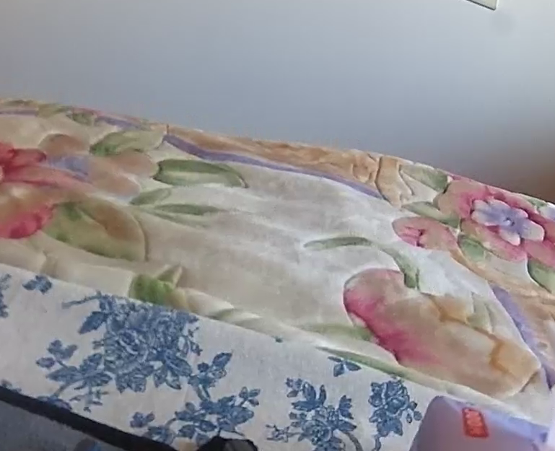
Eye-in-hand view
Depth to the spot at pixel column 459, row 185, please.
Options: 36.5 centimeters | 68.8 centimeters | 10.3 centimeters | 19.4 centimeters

68.8 centimeters

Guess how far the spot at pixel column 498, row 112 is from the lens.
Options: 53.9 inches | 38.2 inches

53.9 inches

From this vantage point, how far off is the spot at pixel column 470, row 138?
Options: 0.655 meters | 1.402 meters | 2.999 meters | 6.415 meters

1.402 meters

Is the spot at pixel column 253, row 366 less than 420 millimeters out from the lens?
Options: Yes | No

Yes

